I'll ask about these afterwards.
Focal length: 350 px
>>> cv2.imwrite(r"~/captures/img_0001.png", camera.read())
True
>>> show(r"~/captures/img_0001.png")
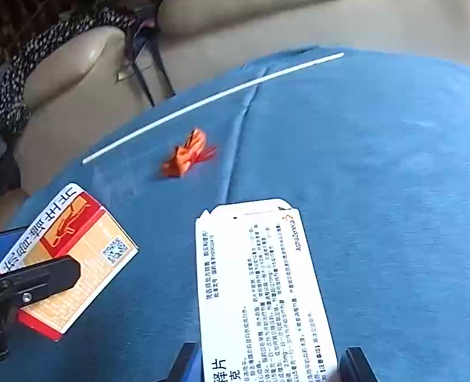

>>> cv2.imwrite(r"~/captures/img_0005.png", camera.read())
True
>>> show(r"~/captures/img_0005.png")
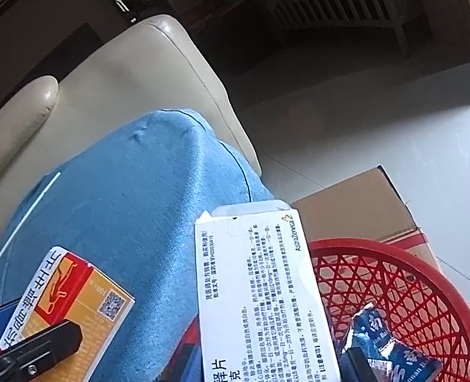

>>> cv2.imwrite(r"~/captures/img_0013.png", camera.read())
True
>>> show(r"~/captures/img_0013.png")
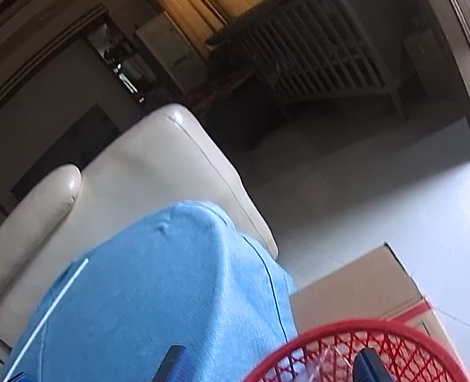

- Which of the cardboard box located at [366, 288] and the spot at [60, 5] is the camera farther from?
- the spot at [60, 5]
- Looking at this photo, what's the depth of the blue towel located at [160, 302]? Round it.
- 45cm
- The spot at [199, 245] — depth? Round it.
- 50cm
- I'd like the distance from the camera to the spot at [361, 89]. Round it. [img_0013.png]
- 186cm
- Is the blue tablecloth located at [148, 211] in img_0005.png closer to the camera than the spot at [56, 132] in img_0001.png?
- yes
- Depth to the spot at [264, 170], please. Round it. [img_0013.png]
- 232cm
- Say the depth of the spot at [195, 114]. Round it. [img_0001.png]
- 63cm
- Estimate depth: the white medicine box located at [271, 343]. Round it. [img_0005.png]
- 11cm
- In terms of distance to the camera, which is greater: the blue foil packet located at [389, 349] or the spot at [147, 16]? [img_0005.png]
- the spot at [147, 16]
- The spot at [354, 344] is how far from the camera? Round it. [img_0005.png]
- 24cm
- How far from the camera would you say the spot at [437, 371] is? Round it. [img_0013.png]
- 22cm
